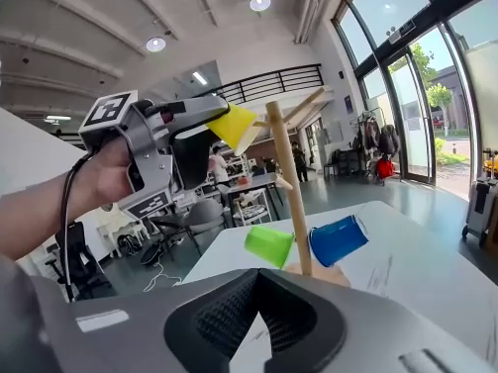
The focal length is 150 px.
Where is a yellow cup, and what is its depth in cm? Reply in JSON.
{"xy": [236, 129], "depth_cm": 19.3}
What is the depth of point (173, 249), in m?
2.328
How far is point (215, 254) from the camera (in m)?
0.499
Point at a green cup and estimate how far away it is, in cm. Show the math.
Position in the image: (271, 245)
Edge pixels: (246, 237), (289, 252)
Apparent size = √((289 - 246)² + (252 - 237)²) = 46 px
True size ≈ 7.8 cm
Depth = focal length · true size / apparent size = 150 · 7.8 / 46 = 25.4 cm
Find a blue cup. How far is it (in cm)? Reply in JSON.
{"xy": [333, 241], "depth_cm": 20.7}
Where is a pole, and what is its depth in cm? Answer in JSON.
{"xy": [282, 144], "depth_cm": 20.4}
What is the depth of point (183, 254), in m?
2.101
